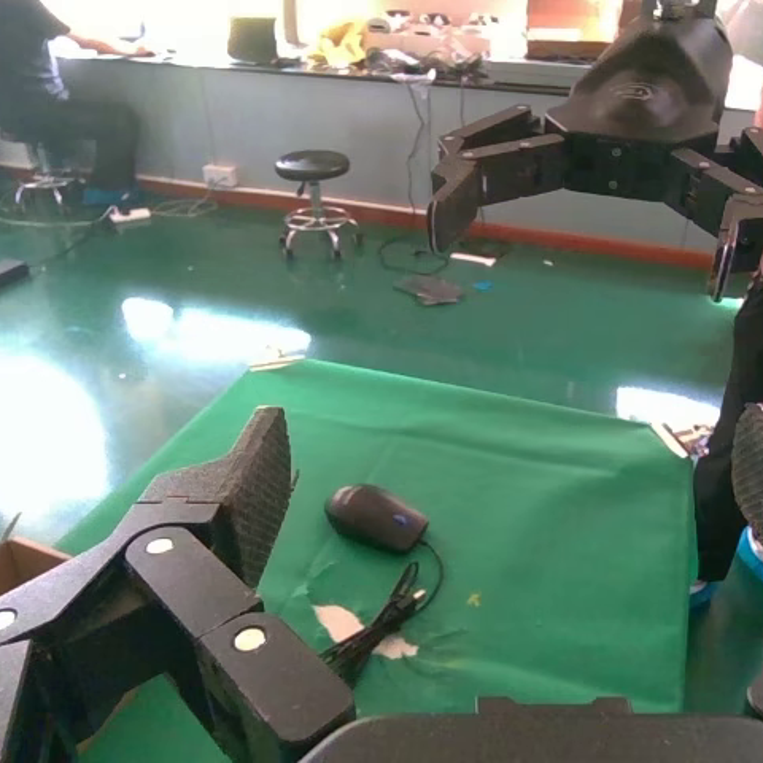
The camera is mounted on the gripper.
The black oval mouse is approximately 2.1 inches in width.
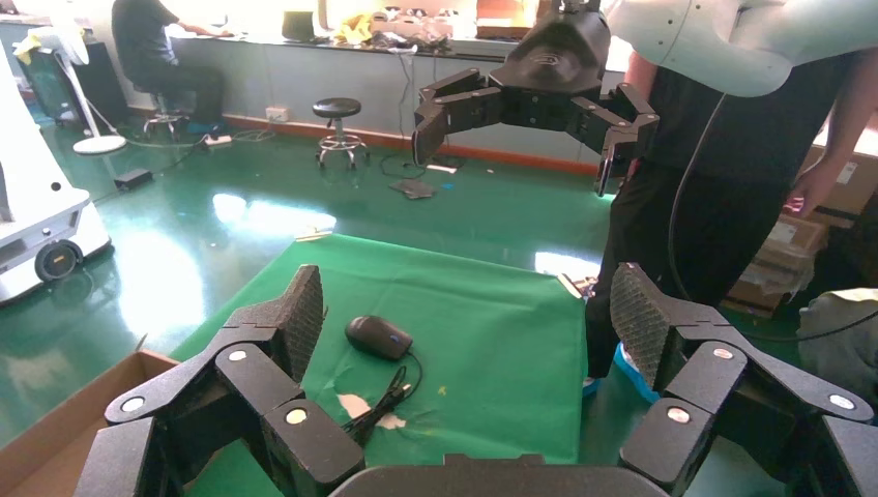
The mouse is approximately 2.2 inches in width.
